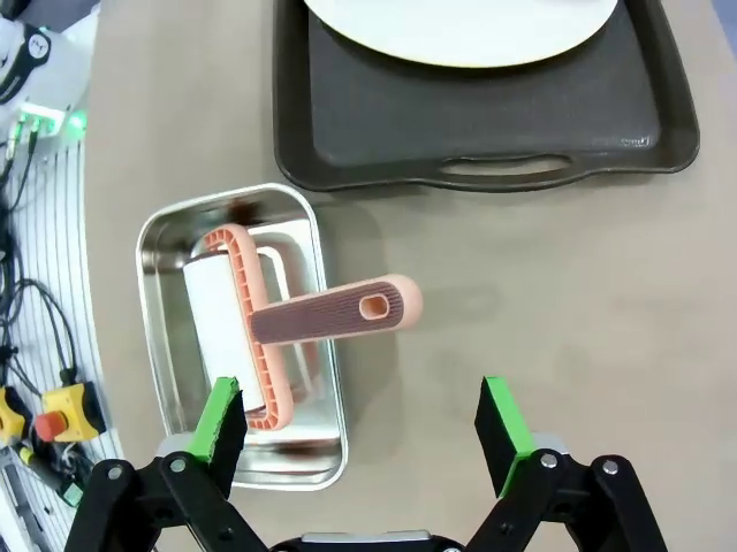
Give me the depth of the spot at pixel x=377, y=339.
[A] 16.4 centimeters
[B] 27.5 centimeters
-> B
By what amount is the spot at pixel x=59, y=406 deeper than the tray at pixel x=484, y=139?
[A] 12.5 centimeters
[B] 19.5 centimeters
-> B
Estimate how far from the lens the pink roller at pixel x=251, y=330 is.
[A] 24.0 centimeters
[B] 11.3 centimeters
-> A
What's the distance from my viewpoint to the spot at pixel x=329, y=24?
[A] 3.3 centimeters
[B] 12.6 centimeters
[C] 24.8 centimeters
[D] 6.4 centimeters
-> C
